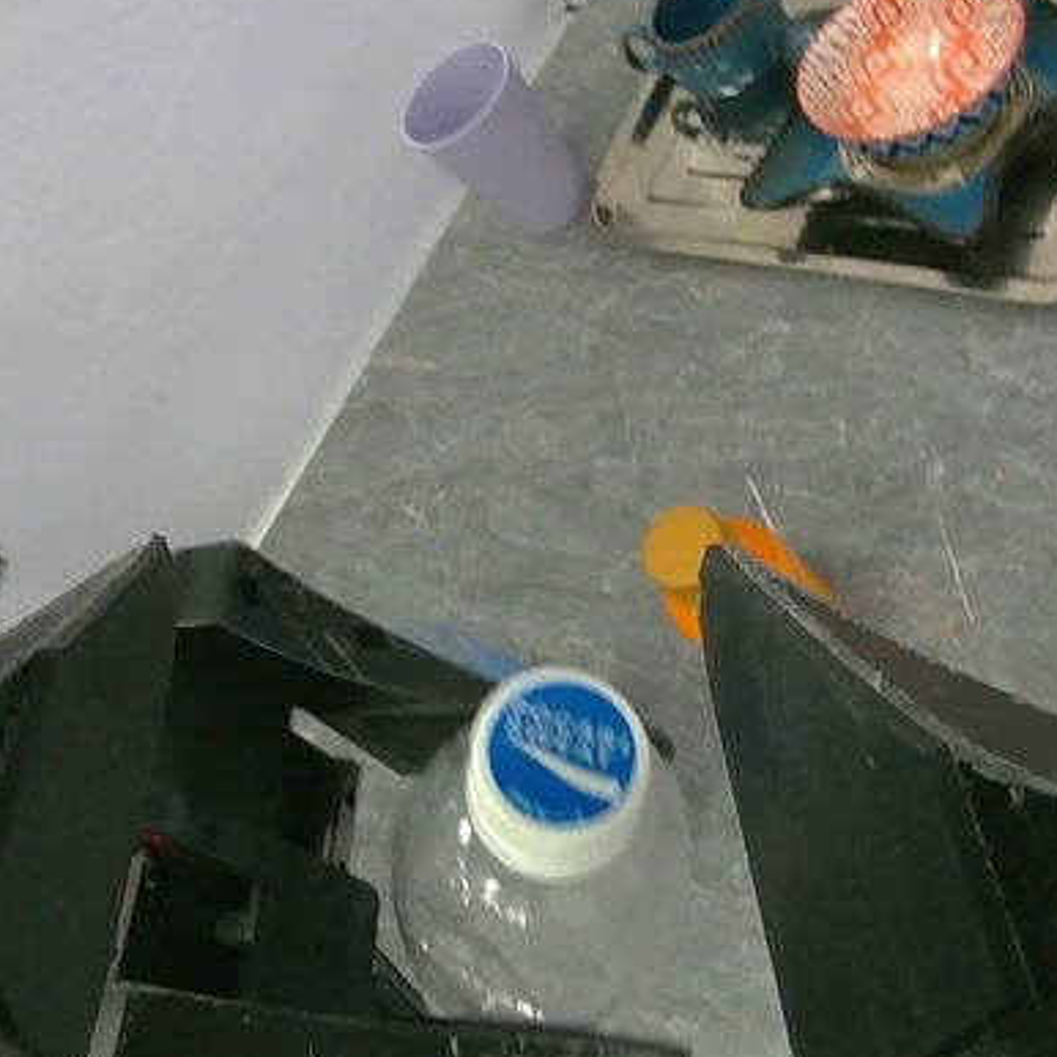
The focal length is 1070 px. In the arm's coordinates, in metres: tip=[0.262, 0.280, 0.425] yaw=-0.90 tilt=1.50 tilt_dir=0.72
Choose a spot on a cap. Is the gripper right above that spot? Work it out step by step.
Cap: at (557, 773)
Going straight down, the gripper lands at: (1053, 954)
Error right in the image: about -0.010 m
Error up in the image: about -0.015 m (as if seen from straight overhead; perspective puts the point's pixel above the landing spot)
Image right, in the arm's axes = (cos(yaw), sin(yaw)) = (cos(-0.90), sin(-0.90)) = (0.622, -0.783)
Image up, in the arm's axes = (-sin(yaw), cos(yaw)) = (0.783, 0.622)
Move = error right * image right + error up * image up = -0.010 * (0.622, -0.783) + (-0.015) * (0.783, 0.622) = (-0.018, -0.001) m
New position = tip + move = (0.262, 0.280) + (-0.018, -0.001) = (0.244, 0.279) m
Length of the move = sqrt((-0.018)^2 + (-0.001)^2) = 0.018 m
Lined up (within 0.02 m)? 0.018 < 0.02, so yes
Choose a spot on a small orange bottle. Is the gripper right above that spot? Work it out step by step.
Small orange bottle: at (680, 540)
Going straight down, the gripper lands at: (1053, 954)
Error right in the image: about -0.080 m
Error up in the image: about 0.158 m
Image right, in the arm's axes = (cos(yaw), sin(yaw)) = (cos(-0.90), sin(-0.90)) = (0.622, -0.783)
Image up, in the arm's axes = (-sin(yaw), cos(yaw)) = (0.783, 0.622)
Move = error right * image right + error up * image up = -0.080 * (0.622, -0.783) + 0.158 * (0.783, 0.622) = (0.074, 0.161) m
New position = tip + move = (0.262, 0.280) + (0.074, 0.161) = (0.336, 0.441) m
Length of the move = sqrt(0.074^2 + 0.161^2) = 0.177 m
Lined up (within 0.02 m)? 0.177 >= 0.02, so no
